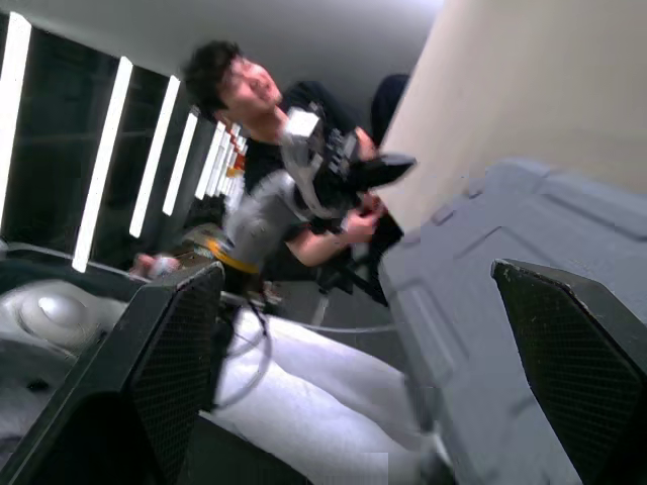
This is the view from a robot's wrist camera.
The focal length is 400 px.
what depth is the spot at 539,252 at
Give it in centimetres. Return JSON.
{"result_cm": 23.1}
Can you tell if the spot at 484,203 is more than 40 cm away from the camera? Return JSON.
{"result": false}
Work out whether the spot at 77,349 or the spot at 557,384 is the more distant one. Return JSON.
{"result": "spot at 77,349"}
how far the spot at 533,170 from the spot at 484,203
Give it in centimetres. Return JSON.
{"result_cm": 4.5}
